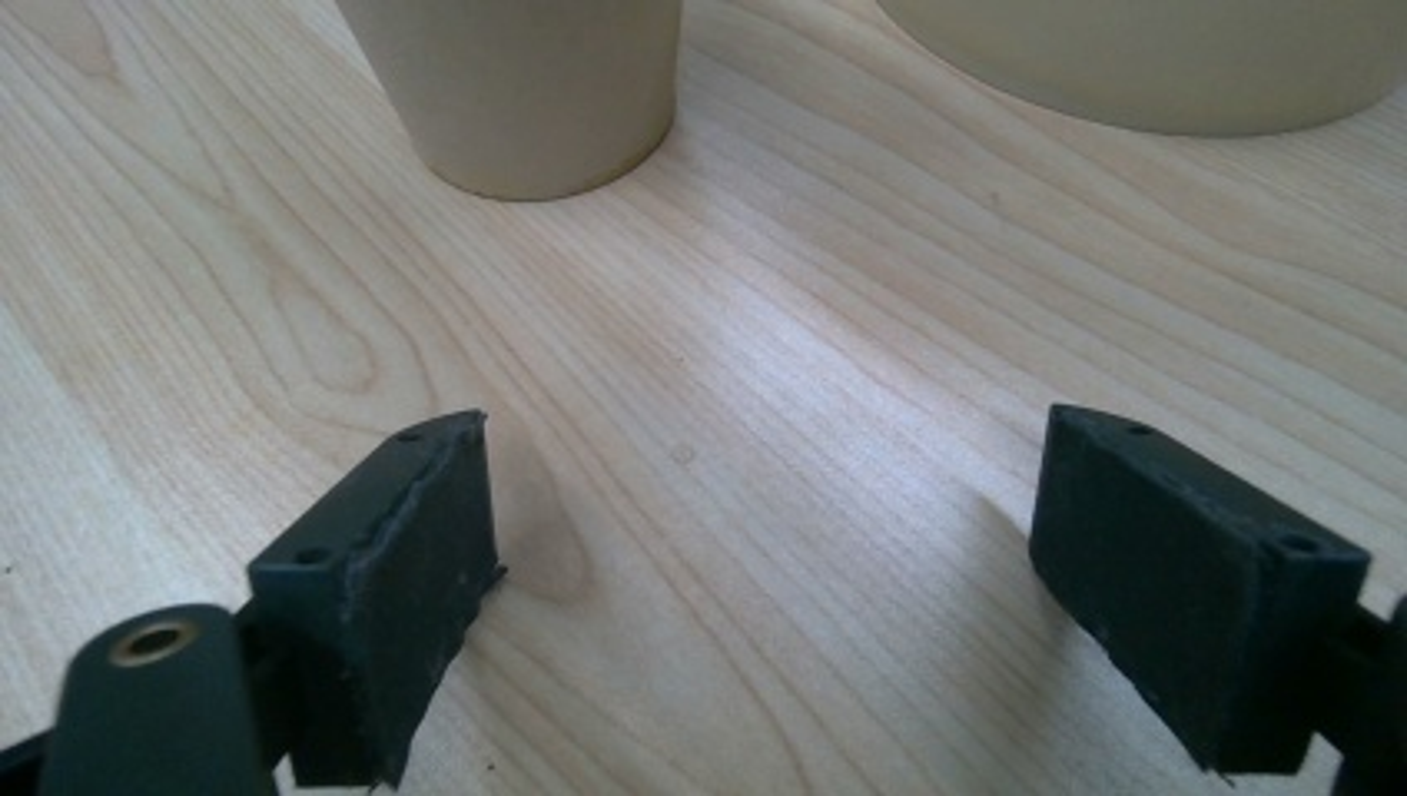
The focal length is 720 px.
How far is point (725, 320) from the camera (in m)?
0.122
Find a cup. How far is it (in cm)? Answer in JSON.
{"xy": [525, 81], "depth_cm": 11.3}
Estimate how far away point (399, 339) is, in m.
0.119
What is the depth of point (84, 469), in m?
0.108
